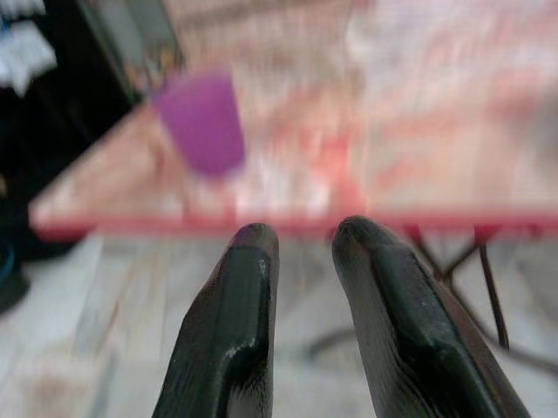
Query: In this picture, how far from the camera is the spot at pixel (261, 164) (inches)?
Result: 13.7 inches
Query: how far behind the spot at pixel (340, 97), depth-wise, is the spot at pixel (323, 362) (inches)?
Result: 18.9 inches
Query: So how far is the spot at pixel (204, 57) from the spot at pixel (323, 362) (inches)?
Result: 30.9 inches
